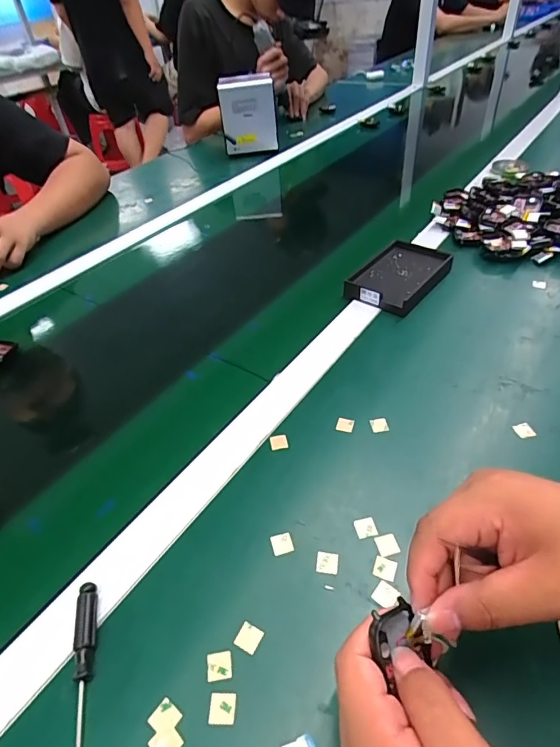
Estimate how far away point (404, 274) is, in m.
0.590
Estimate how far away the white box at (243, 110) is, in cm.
104.9
